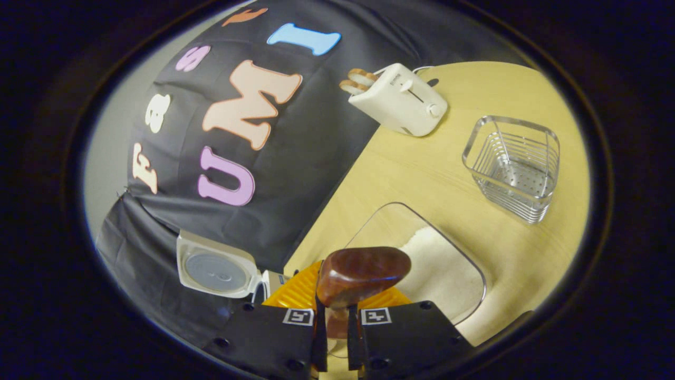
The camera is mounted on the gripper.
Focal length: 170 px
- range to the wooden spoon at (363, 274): 2.4 inches
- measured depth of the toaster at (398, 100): 10.3 inches
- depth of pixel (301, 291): 3.5 inches
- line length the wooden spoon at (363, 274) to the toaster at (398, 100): 13.0 inches
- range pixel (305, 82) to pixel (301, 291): 26.9 inches
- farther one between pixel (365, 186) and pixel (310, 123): Pixel (310, 123)
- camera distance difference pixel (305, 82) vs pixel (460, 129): 9.1 inches
